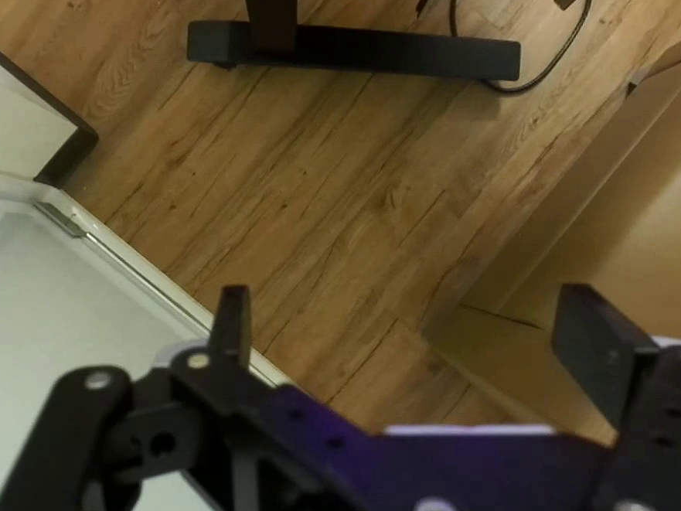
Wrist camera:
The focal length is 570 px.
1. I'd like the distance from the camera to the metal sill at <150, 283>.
112.4 cm
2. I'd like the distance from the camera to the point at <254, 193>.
119.3 cm
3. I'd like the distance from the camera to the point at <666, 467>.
8.3 cm
